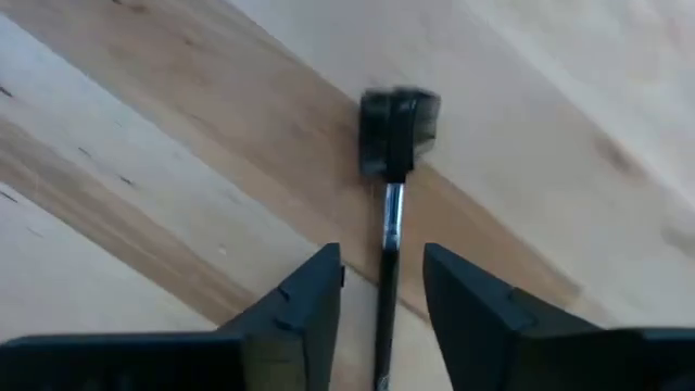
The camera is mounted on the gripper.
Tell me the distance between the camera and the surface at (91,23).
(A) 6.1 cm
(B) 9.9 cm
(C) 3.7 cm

B

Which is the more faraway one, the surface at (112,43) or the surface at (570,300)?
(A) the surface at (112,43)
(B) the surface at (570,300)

B

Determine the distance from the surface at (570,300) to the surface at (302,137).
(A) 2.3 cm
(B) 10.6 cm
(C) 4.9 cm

B

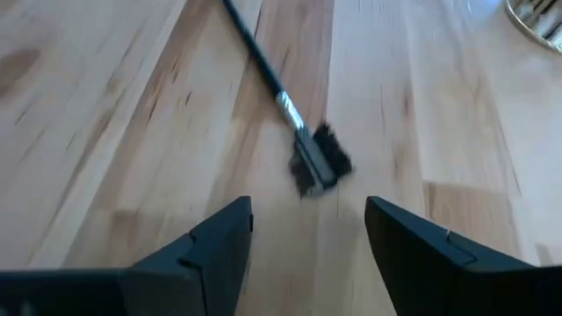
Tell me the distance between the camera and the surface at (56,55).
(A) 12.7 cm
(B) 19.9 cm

A

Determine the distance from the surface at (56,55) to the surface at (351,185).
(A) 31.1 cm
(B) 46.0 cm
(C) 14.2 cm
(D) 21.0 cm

C

